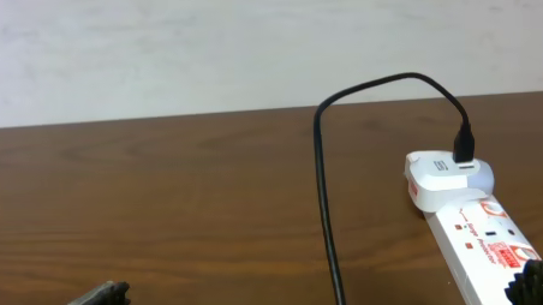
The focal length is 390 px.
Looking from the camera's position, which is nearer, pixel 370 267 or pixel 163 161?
pixel 370 267

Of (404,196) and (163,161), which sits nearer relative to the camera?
(404,196)

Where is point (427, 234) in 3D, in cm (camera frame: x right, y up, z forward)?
(14.1, -7.5, 33.9)

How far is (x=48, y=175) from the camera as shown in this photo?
1.689 feet

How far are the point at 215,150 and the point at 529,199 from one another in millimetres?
372

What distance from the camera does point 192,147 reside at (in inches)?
21.33

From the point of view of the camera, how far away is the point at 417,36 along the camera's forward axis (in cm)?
56.3

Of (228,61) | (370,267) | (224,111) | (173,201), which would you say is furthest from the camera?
(224,111)

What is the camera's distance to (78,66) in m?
0.613

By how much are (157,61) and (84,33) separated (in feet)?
0.347

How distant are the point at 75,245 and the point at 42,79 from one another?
35.1 cm

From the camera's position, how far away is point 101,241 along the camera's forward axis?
38.7 centimetres

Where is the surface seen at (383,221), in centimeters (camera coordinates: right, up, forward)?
(10.8, -6.6, 36.4)

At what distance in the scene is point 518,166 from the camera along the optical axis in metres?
0.421

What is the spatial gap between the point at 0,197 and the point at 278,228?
1.112 feet

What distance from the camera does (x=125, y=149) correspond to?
1.832 ft

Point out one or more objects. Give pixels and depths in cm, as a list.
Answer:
- white adapter (437, 174): 32.3 cm

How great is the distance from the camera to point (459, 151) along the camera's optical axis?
0.328 m
